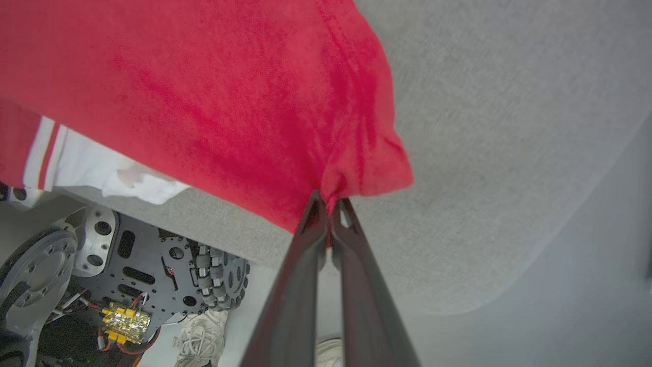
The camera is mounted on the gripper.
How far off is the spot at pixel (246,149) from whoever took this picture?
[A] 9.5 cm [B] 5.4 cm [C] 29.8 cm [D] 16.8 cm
D
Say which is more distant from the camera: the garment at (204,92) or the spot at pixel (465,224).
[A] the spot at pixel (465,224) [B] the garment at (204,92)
A
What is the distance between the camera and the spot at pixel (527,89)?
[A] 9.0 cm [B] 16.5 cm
B
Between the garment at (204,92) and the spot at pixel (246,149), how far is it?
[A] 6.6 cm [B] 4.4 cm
B
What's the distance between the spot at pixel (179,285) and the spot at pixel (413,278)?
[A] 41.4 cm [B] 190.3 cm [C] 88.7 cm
A
